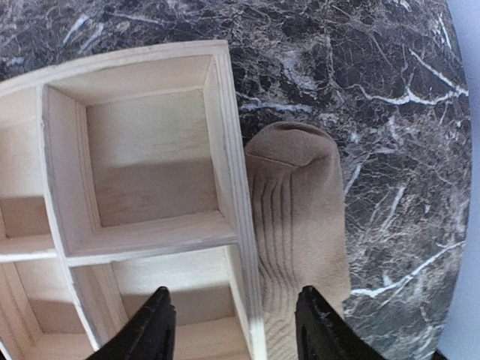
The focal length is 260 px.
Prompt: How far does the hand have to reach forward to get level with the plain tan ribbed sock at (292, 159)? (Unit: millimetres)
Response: The plain tan ribbed sock at (292, 159) lies ahead of the gripper tips, along the gripper axis, by 69 millimetres.

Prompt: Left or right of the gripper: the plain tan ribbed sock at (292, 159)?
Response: Relative to the gripper, the plain tan ribbed sock at (292, 159) is on the right.

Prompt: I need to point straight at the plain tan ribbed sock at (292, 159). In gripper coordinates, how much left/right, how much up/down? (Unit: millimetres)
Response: Aligning the claw with the plain tan ribbed sock at (292, 159) in the gripper's own frame takes 32 millimetres to the right and 38 millimetres up.

